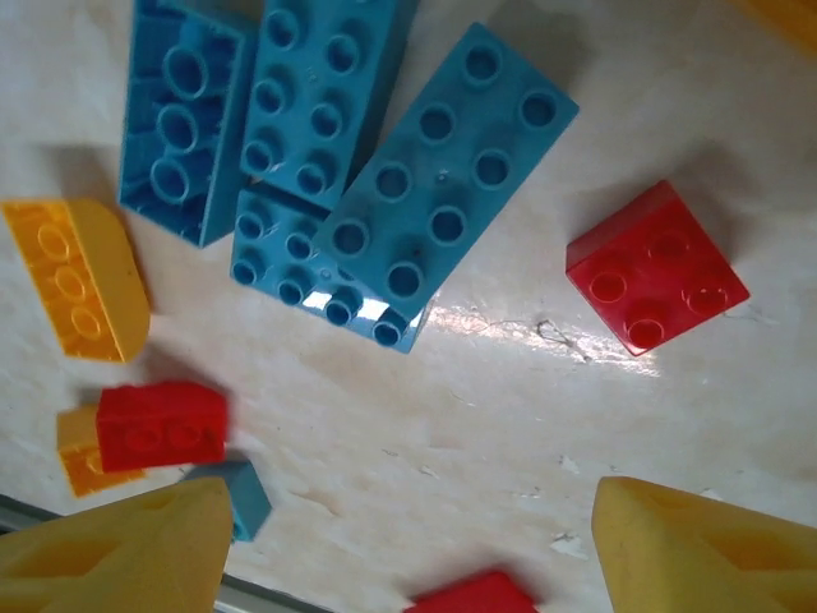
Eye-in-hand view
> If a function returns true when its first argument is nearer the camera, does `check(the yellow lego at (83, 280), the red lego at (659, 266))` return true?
no
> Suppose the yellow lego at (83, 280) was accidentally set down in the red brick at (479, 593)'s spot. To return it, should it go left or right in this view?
left
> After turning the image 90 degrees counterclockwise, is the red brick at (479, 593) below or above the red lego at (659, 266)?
below
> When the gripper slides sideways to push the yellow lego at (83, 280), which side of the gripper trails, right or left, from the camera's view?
right
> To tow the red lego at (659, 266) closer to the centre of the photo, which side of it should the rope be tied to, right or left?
left
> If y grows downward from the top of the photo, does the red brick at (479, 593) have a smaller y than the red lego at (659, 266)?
no
